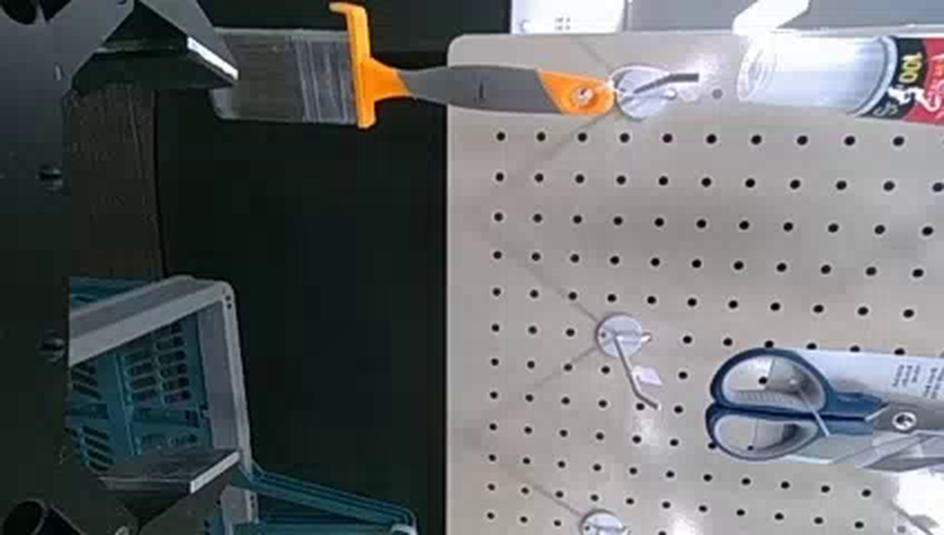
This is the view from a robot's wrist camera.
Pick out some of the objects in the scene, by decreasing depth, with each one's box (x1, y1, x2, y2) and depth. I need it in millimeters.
metal pegboard hook: [597, 314, 661, 410]; 364 mm
white pegboard: [448, 33, 944, 535]; 339 mm
metal pegboard hook: [608, 65, 701, 120]; 310 mm
teal plastic crate: [65, 279, 416, 535]; 298 mm
orange and gray paintbrush: [212, 2, 617, 129]; 273 mm
blue-handled scissors: [706, 348, 944, 461]; 266 mm
spray can: [737, 33, 944, 125]; 215 mm

